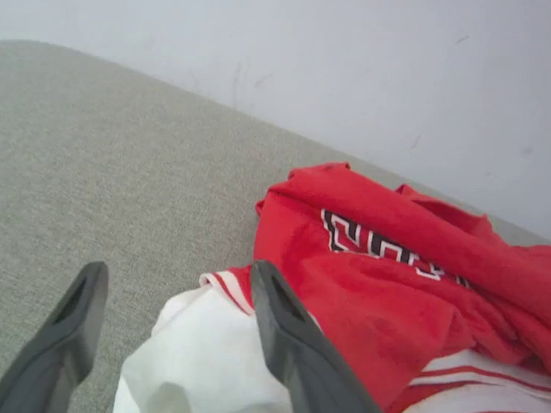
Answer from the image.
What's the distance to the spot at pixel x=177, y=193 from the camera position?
Around 26.0 cm.
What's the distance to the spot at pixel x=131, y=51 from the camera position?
Around 53.7 cm.
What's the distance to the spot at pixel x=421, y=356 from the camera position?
Around 17.4 cm.
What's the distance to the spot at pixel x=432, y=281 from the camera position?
Around 21.1 cm.
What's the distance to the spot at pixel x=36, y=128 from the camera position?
Around 26.4 cm.
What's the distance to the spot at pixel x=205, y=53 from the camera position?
Around 52.6 cm.
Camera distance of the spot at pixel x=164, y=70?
Around 54.7 cm.
